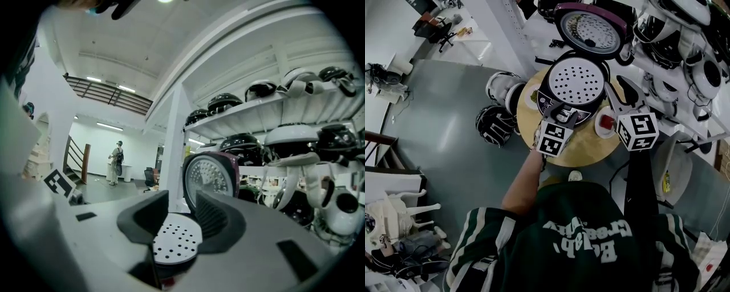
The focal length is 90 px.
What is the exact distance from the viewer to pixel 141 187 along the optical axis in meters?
3.360

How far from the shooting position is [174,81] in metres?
1.423

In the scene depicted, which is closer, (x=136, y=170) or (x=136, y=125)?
(x=136, y=125)

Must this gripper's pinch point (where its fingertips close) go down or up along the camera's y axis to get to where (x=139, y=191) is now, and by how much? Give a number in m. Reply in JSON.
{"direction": "down", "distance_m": 1.616}

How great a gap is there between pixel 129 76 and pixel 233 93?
5822 millimetres

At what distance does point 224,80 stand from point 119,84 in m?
6.423

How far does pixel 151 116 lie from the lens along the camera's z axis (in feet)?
8.282

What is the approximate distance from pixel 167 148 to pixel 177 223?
82.4 cm

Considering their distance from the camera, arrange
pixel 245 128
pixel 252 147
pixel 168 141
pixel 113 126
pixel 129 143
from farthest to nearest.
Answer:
1. pixel 129 143
2. pixel 113 126
3. pixel 168 141
4. pixel 245 128
5. pixel 252 147

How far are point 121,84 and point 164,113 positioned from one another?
5260mm

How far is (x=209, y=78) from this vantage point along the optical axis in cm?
101.1

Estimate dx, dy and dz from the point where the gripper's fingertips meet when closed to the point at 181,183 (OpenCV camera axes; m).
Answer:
(-0.011, 0.356, 0.837)

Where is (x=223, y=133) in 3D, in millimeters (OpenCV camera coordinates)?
(524, -180, 1043)

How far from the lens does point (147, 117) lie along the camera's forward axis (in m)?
2.948

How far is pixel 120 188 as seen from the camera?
2480 millimetres

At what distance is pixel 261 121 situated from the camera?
60.8cm

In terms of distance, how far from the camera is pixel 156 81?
434.4cm

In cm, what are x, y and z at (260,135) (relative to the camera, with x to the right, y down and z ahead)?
(90.6, -14.4, 80.9)

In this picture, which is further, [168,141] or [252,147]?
[168,141]

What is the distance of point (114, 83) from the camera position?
4002 millimetres

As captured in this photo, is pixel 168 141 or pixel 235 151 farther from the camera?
pixel 168 141

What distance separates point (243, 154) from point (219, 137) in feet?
2.476

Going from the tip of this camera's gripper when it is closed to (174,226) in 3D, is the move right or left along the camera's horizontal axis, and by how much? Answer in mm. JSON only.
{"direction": "left", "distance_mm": 28}

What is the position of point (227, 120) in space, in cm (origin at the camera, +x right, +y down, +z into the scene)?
(39.4, -23.9, 69.2)

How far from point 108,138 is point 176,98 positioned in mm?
3964

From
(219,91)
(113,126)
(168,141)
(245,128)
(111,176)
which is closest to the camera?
(245,128)

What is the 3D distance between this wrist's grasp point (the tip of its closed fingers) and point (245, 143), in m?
0.555
